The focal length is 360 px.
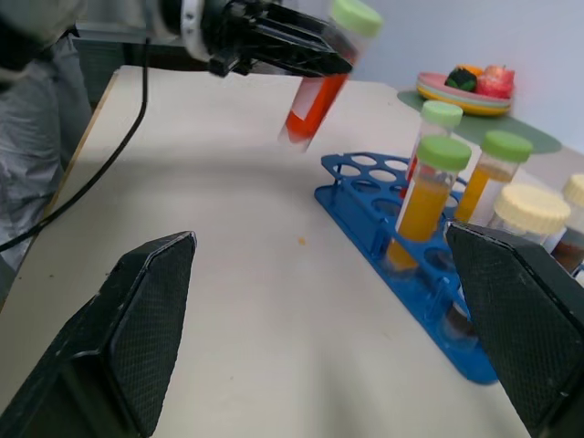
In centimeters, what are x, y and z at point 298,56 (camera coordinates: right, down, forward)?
(0.8, -10.9, 24.9)

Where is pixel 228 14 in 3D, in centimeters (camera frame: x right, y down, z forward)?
(-4.0, -13.8, 24.8)

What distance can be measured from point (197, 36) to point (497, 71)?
0.69 m

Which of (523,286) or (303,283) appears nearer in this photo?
(523,286)

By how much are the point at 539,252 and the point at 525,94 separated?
0.83 meters

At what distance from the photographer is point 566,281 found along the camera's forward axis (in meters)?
0.07

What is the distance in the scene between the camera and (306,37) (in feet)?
0.83

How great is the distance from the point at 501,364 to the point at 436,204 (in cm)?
19.0

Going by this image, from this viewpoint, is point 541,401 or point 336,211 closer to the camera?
point 541,401

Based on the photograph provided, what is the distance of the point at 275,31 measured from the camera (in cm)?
25.0

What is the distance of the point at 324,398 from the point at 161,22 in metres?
0.28

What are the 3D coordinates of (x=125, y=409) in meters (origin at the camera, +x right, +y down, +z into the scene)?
(-0.028, 0.033, 0.061)

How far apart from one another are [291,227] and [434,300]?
0.468 ft

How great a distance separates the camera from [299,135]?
1.022 ft

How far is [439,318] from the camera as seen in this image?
9.82 inches

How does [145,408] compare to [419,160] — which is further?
[419,160]

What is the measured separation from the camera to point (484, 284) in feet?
0.27

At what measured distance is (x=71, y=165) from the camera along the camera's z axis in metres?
0.38

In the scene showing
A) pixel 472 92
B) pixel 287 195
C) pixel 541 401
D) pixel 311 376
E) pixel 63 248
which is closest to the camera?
pixel 541 401

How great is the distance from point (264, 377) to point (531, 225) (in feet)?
0.55

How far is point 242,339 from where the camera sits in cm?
23.1

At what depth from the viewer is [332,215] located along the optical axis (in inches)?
14.14

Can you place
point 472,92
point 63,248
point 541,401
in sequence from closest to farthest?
point 541,401, point 63,248, point 472,92
